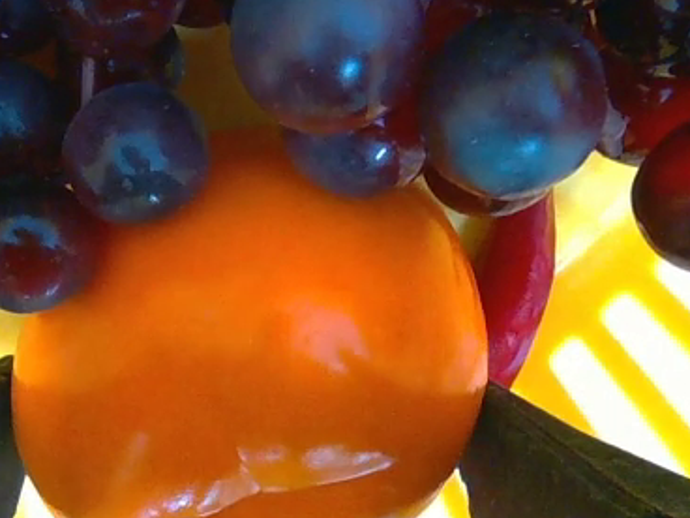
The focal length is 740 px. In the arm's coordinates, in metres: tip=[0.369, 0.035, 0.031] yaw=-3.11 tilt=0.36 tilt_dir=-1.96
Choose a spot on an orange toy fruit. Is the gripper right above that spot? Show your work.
Orange toy fruit: pixel (244, 410)
Where the gripper would land: (242, 377)
Gap right in the image ≈ -0.005 m
Gap up in the image ≈ 0.026 m, after correcting for the viewing angle (in raw pixels, the point is below the landing spot)
Image right, in the arm's axes = (cos(yaw), sin(yaw)) = (cos(-3.11), sin(-3.11)) = (-1.000, -0.032)
Image up, in the arm's axes = (-sin(yaw), cos(yaw)) = (0.032, -1.000)
Move = gap right * image right + gap up * image up = -0.005 * (-1.000, -0.032) + 0.026 * (0.032, -1.000) = (0.006, -0.026) m
New position = tip + move = (0.369, 0.035) + (0.006, -0.026) = (0.375, 0.009) m
Distance to move = sqrt(0.006^2 + (-0.026)^2) = 0.027 m
Lined up (within 0.02 m)? 0.027 >= 0.02, so no
